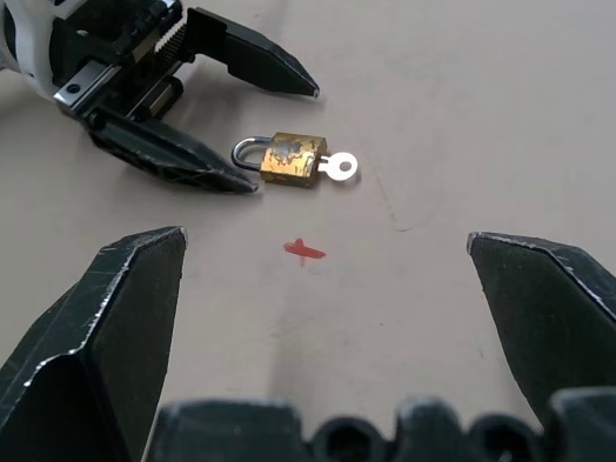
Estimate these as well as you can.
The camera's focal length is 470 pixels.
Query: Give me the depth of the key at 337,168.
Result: 19.5 cm
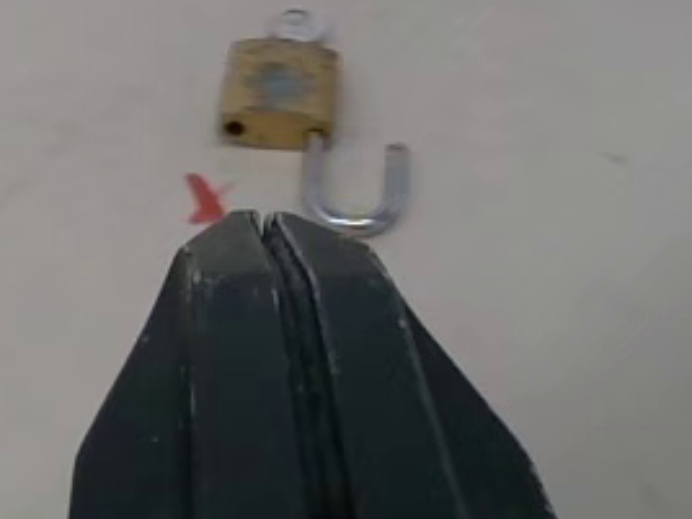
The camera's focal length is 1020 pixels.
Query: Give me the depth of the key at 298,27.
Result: 22.5 cm
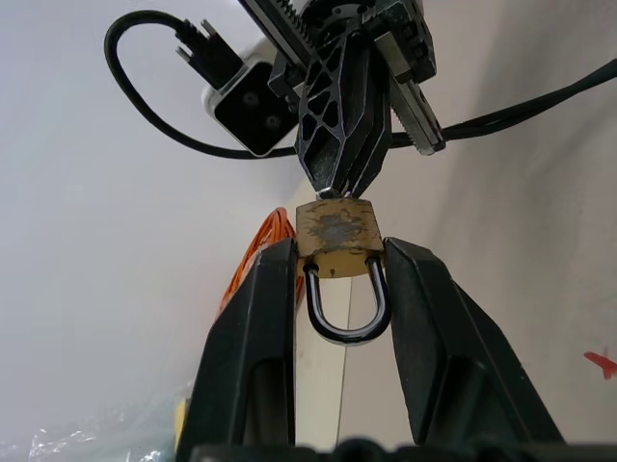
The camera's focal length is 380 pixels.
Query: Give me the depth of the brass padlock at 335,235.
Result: 10.8 cm
